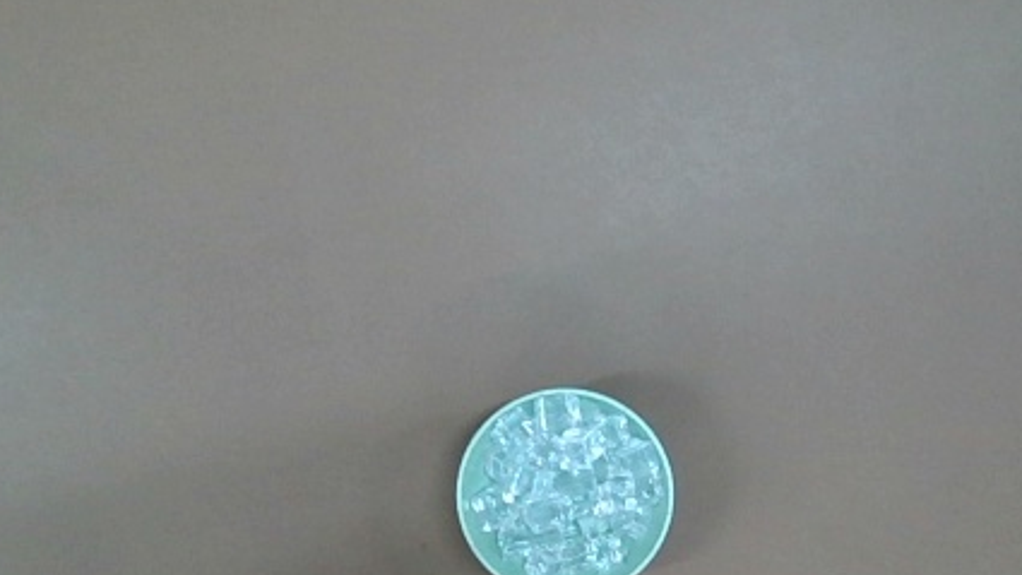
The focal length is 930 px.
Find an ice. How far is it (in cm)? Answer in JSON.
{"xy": [568, 491], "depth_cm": 58.8}
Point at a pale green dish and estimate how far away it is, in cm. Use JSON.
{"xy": [479, 542], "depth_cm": 58.2}
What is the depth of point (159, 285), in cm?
61.4
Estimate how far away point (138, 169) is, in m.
0.607
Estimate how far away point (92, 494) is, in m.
0.629
